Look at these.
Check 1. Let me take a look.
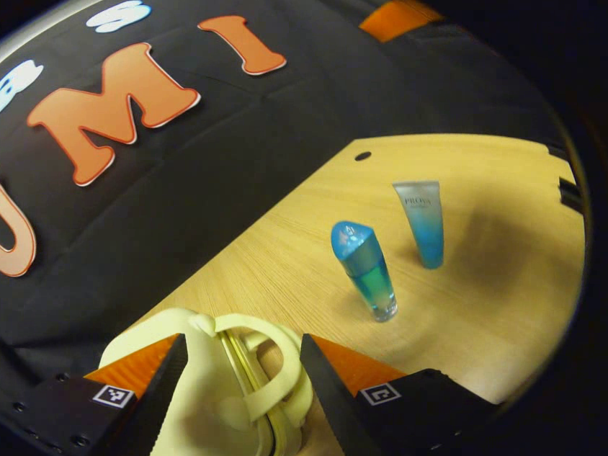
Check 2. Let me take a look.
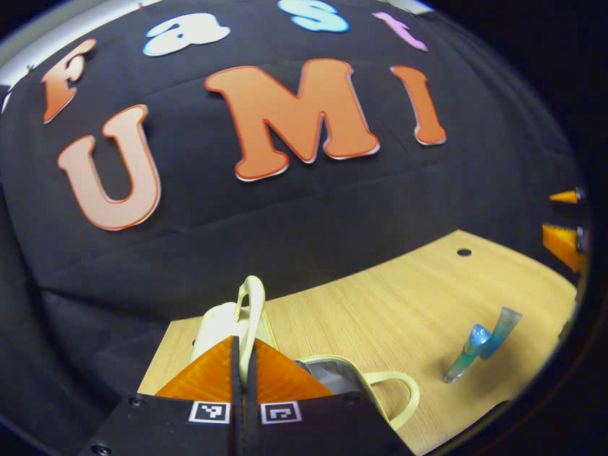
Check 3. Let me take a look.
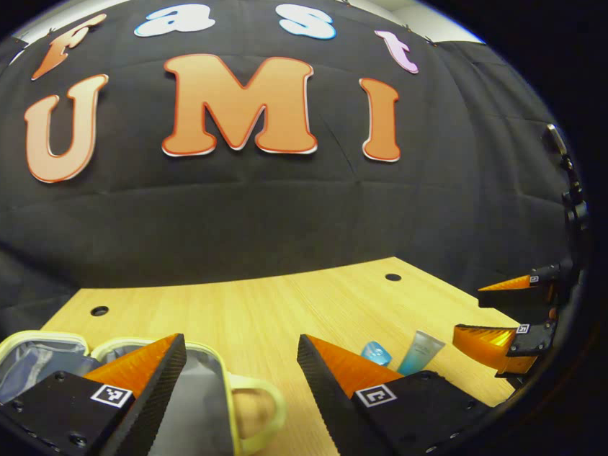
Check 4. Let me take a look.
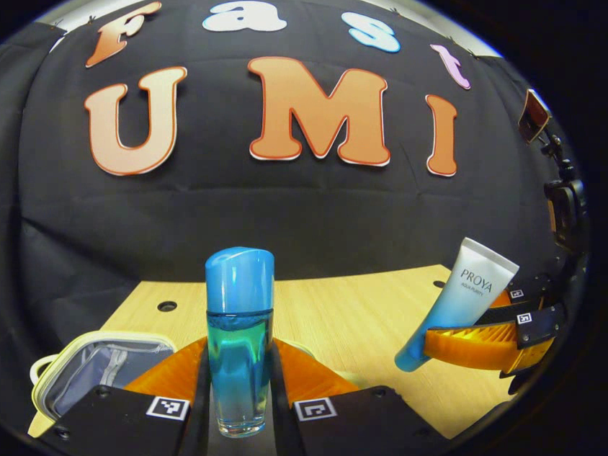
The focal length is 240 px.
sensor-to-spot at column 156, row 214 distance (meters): 0.52
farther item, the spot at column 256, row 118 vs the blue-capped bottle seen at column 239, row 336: spot at column 256, row 118
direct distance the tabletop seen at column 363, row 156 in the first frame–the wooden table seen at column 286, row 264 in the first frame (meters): 0.46
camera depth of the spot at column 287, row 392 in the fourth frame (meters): 0.08
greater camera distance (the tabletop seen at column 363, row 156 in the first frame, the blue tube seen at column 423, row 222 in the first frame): tabletop
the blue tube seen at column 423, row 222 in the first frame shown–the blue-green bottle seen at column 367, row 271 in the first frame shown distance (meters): 0.11
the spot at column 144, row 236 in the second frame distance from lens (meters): 0.50
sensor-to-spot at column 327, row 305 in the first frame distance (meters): 0.32
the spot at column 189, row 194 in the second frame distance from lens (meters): 0.50
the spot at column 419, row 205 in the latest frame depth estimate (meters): 0.73
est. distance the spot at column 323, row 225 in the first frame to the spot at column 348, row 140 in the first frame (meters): 0.45
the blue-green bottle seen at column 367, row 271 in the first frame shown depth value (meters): 0.19
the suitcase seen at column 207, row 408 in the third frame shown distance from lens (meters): 0.21
